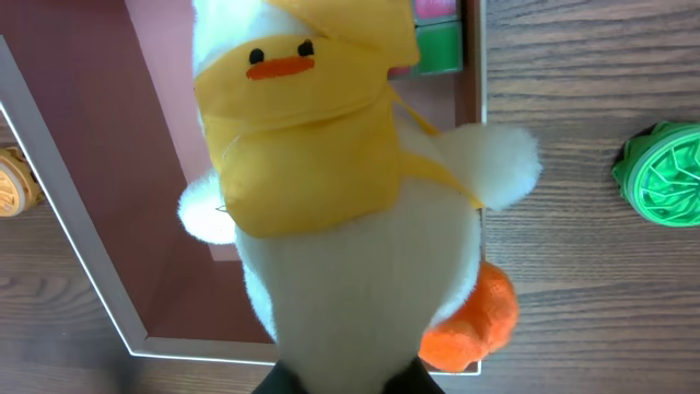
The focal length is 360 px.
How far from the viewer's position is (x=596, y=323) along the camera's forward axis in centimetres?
24.1

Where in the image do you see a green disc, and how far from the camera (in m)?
[661, 176], 0.171 m

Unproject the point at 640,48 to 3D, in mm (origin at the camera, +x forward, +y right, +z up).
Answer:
(172, 144, 72)

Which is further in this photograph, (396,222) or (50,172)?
(50,172)

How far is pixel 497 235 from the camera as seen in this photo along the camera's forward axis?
0.748 ft

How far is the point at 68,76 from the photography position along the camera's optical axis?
170mm

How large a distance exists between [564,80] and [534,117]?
0.02 m

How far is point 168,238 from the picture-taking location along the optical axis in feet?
0.76

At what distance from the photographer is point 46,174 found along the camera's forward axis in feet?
0.52

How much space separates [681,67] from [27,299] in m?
0.54

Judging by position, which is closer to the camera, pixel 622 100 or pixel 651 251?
pixel 622 100

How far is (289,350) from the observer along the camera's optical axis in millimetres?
68

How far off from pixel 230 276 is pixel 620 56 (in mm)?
269

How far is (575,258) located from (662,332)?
8.2 cm

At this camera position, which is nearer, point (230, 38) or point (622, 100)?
point (230, 38)

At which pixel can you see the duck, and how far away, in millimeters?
[340, 219], 74 millimeters

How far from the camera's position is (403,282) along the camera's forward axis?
2.91 inches

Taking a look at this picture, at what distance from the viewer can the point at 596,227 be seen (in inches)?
8.38

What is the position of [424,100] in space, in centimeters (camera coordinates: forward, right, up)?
(20.1, 4.4, 5.4)
